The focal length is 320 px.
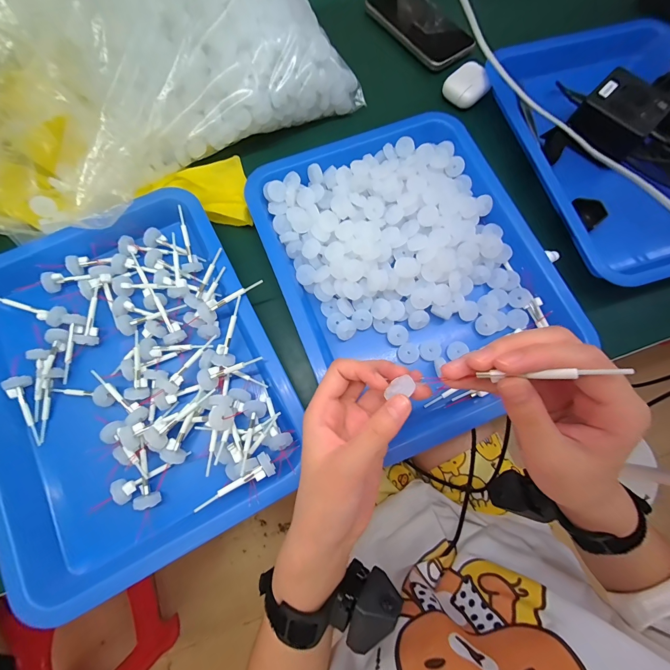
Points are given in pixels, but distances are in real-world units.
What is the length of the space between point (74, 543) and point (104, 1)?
0.52 metres

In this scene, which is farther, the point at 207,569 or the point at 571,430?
the point at 207,569

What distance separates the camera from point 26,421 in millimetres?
299

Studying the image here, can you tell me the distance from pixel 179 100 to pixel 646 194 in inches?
20.83

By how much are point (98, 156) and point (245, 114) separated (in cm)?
15.1

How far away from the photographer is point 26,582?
249mm

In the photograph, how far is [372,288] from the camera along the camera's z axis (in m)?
0.32

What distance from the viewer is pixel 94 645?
2.945 feet

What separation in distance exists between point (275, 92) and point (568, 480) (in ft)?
1.38

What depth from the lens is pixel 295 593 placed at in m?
0.22

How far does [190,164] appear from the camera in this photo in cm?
37.3

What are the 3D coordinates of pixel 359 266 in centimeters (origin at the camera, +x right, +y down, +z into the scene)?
(2.4, -6.7, 31.2)

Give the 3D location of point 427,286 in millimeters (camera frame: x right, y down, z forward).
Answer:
(93, -49, 318)

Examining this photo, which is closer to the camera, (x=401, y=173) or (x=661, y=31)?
(x=401, y=173)

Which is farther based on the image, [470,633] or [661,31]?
[661,31]

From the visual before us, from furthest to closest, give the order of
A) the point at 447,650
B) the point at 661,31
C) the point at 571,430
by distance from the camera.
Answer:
1. the point at 661,31
2. the point at 447,650
3. the point at 571,430

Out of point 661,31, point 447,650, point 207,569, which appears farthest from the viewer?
point 207,569

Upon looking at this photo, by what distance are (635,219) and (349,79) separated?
0.37 meters

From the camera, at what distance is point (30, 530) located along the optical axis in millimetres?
267

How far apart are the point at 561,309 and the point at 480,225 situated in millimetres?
121

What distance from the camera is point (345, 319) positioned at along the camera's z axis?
322mm

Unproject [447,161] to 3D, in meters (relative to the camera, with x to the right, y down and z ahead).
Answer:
(0.126, -0.195, 0.355)

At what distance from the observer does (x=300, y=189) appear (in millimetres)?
349
